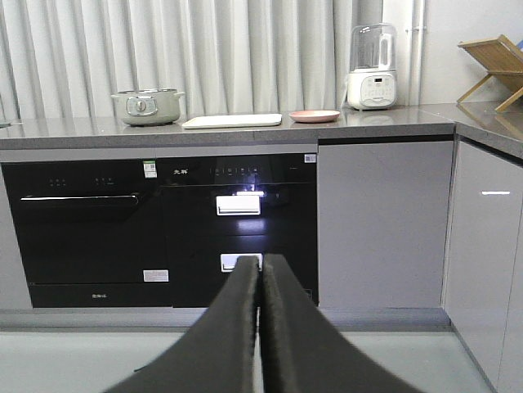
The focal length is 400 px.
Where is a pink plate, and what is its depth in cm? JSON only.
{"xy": [302, 116], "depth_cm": 151.1}
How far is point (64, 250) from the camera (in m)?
1.603
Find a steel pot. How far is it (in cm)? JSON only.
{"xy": [157, 106], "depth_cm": 160.4}
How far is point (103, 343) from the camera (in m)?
1.628
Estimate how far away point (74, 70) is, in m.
2.057
